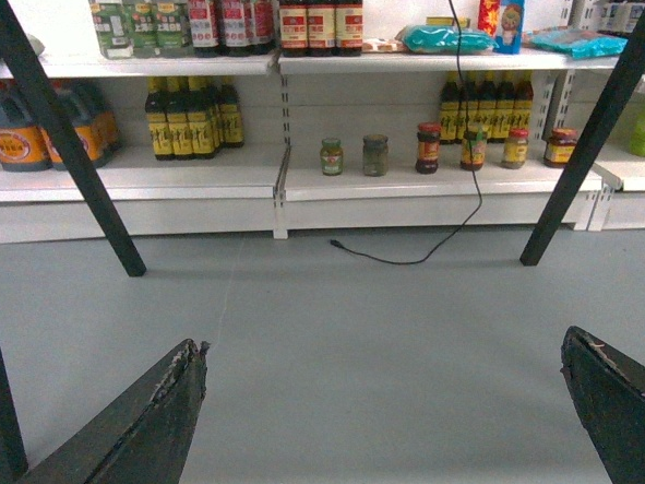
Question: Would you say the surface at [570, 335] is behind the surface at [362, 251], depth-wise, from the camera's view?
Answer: No.

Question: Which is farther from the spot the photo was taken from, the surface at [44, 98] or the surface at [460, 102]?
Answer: The surface at [460, 102] is the more distant one.

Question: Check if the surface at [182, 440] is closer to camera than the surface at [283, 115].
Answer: Yes.

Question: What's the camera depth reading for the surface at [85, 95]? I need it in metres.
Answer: About 1.31 m.

